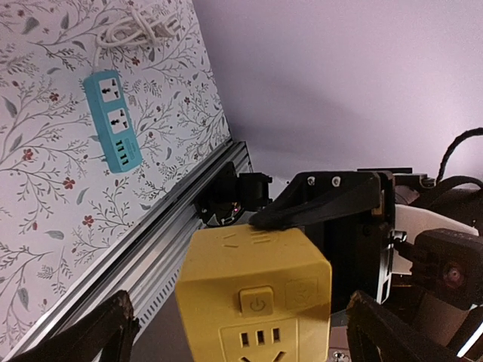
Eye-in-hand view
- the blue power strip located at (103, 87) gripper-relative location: 20.0 centimeters left, then 7.0 centimeters up, then 28.6 centimeters forward
